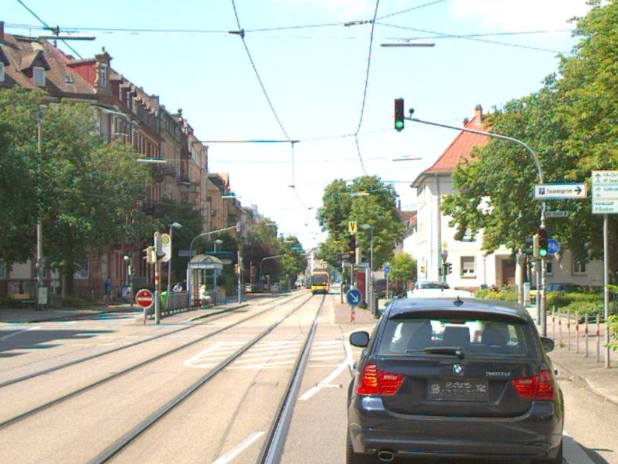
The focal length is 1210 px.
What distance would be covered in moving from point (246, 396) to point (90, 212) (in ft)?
213

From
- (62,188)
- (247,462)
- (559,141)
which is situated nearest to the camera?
(247,462)

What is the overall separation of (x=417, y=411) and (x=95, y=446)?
13.5 ft

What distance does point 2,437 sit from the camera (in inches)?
500

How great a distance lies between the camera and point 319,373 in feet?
69.4

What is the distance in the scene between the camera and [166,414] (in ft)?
48.1

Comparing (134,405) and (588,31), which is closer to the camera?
(134,405)

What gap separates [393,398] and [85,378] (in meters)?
12.5

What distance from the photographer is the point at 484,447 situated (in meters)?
8.75

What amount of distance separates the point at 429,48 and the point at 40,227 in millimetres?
37223

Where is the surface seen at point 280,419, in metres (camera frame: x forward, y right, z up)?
(14.02, -0.33, -2.06)

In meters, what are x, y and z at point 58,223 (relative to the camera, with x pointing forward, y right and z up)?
(70.84, -14.20, 0.43)

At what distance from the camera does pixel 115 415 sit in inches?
569

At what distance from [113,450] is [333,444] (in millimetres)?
2082

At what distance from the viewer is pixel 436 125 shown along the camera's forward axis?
34.4 metres

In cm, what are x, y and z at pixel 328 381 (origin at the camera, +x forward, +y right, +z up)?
(1969, 33, -230)

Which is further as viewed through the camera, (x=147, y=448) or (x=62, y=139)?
(x=62, y=139)

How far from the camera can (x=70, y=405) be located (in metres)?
16.0

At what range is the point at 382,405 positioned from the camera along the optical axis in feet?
29.5

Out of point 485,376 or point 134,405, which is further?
point 134,405

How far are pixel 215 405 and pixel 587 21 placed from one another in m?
32.1

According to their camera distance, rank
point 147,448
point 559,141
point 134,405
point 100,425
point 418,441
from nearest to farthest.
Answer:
point 418,441, point 147,448, point 100,425, point 134,405, point 559,141

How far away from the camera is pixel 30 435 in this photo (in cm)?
1267
